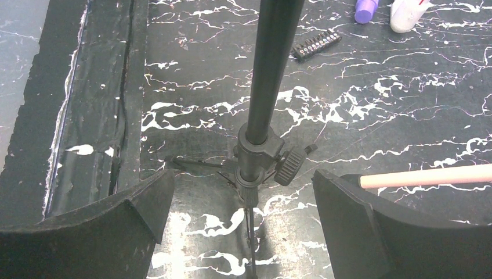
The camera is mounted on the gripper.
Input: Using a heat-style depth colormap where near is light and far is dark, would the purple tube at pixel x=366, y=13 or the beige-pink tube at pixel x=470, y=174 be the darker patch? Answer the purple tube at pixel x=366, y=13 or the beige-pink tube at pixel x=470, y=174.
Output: the purple tube
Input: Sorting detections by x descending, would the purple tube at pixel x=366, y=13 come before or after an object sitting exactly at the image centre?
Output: before
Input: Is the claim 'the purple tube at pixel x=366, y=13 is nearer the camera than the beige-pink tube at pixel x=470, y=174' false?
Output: yes
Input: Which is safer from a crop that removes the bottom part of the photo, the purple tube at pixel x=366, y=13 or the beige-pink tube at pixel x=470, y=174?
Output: the purple tube
